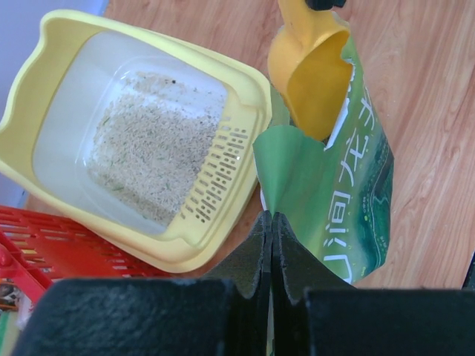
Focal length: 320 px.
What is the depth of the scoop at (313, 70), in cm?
21.3
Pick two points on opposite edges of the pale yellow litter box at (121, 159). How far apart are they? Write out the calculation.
True span ≈ 25.2 cm
Opposite edges: (89, 228), (178, 40)
Span in the image = sqrt((178 - 89)^2 + (228 - 40)^2) = 208 px
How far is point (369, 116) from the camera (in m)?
0.241
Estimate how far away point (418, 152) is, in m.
0.412
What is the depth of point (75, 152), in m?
0.549
